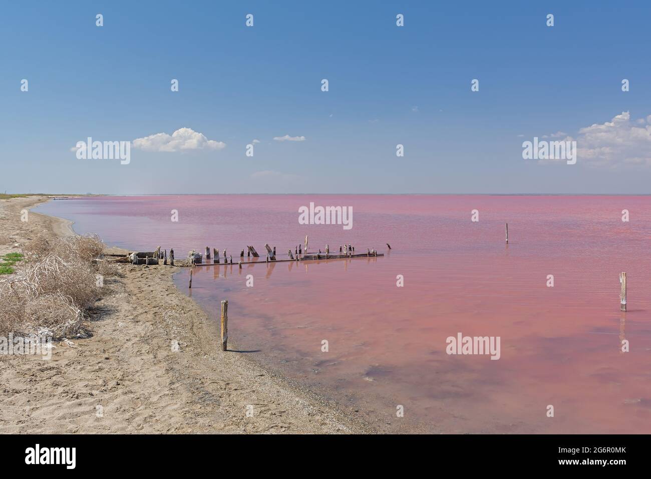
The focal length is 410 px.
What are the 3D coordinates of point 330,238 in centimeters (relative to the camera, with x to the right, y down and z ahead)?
(59, -14, 4656)

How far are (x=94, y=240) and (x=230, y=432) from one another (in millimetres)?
18786

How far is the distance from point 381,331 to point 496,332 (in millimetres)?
4237

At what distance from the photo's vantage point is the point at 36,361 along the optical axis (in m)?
10.5

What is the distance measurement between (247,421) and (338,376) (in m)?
3.46

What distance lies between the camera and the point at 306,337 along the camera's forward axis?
1431 cm

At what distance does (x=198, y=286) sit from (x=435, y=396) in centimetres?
1519

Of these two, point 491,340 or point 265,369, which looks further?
point 491,340

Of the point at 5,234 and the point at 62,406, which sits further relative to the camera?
the point at 5,234

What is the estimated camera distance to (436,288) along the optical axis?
22234mm

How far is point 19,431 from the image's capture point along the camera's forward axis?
7.34m

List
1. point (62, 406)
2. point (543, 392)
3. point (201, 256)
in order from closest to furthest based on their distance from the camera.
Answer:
point (62, 406) → point (543, 392) → point (201, 256)

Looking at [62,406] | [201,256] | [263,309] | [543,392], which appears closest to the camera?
[62,406]

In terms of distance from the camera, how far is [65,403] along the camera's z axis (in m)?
8.50

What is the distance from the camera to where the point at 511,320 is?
54.3 feet

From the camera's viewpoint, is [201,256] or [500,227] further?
[500,227]

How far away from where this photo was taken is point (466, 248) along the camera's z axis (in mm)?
38156

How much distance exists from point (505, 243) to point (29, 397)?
1614 inches

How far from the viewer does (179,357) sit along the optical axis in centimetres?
1182

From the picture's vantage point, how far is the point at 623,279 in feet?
57.0

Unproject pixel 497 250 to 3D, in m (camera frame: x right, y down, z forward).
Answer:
(15.31, 1.01, 36.84)

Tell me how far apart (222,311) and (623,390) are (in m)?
11.1
